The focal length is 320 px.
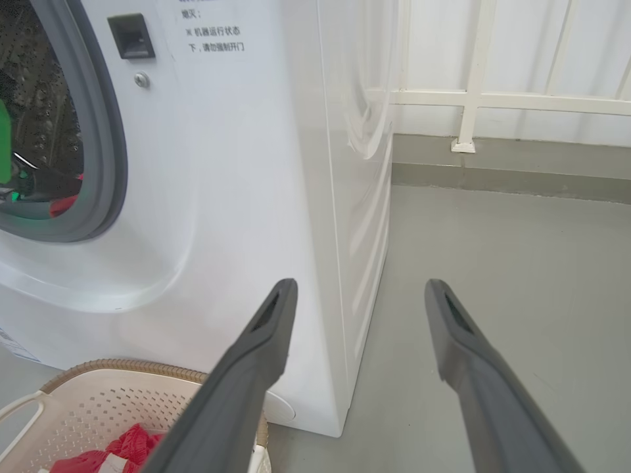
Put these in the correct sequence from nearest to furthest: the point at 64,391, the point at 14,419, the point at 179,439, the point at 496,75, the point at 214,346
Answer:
the point at 179,439 → the point at 214,346 → the point at 64,391 → the point at 14,419 → the point at 496,75

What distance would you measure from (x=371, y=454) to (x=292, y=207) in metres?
0.39

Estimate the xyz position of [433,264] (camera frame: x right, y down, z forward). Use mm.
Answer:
(276, 65, 725)

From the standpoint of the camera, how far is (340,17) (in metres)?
0.23

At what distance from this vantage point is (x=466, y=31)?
92.5 cm

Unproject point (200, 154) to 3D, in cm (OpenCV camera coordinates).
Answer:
(-7.0, -5.0, 21.0)

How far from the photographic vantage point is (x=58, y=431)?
0.41 metres

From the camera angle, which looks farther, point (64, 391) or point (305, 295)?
point (64, 391)

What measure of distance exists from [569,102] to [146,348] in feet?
3.93

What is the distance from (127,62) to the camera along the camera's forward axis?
0.698ft

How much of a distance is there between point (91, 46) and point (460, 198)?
94.3 cm

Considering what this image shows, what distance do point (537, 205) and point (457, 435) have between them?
75.5cm

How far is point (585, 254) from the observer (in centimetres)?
69.4

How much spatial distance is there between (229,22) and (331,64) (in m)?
0.09

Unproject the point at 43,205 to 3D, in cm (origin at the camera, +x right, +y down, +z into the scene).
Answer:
(-26.7, -2.9, 34.2)

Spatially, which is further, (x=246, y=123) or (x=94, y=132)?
(x=94, y=132)

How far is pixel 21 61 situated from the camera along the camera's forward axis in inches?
22.01

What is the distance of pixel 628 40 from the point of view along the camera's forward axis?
80.1 centimetres

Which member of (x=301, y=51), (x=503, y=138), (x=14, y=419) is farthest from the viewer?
(x=503, y=138)

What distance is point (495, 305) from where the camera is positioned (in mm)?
606

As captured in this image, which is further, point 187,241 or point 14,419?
point 14,419

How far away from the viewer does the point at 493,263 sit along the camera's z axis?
70.9cm

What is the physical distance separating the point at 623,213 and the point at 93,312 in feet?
3.96
